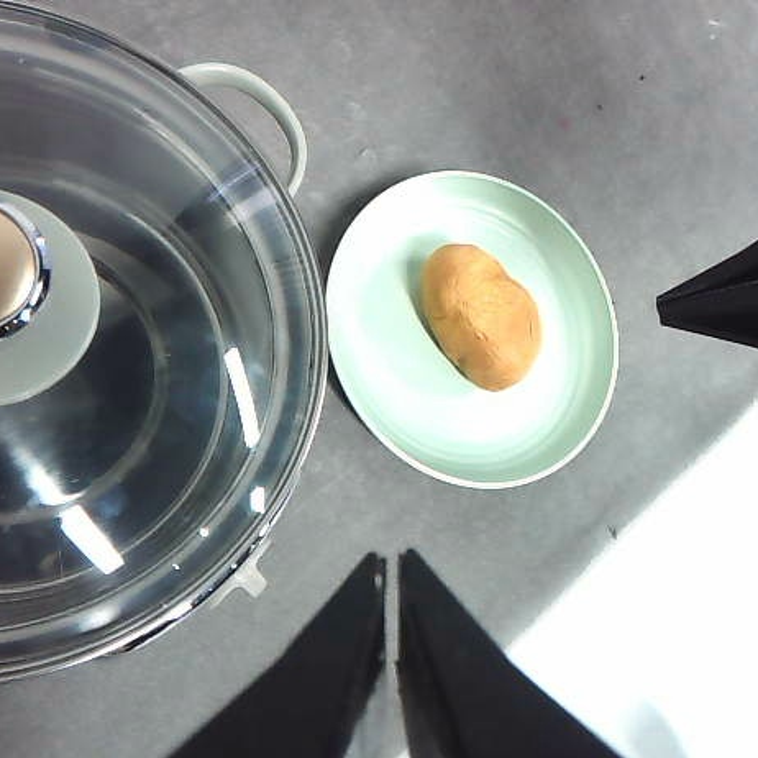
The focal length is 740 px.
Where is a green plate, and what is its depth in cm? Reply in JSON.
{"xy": [414, 396], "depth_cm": 46.9}
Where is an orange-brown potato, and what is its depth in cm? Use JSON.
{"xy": [479, 317], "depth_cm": 43.9}
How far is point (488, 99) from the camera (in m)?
0.53
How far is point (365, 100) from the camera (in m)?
0.50
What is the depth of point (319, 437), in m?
0.44
